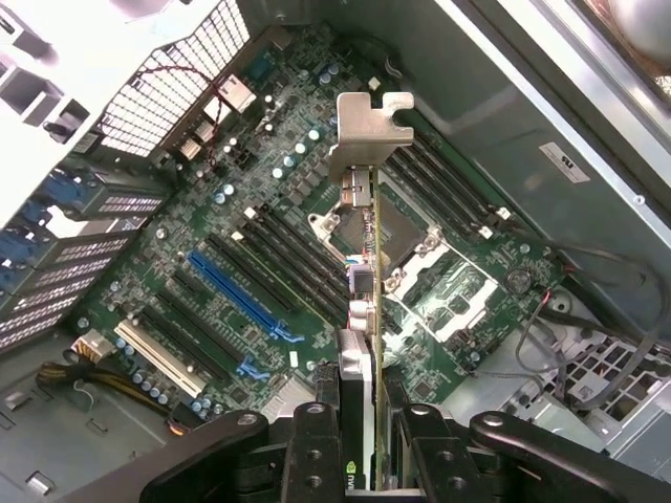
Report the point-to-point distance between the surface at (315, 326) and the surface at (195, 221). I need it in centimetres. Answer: 13.0
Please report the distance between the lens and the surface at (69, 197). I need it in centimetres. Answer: 21.5
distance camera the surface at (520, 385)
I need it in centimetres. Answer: 36.9
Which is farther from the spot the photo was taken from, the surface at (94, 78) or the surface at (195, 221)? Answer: surface at (195, 221)
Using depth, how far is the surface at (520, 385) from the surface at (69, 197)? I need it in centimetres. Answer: 37.4
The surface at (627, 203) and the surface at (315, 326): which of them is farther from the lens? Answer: surface at (315, 326)
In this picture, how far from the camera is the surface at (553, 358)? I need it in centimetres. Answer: 37.1
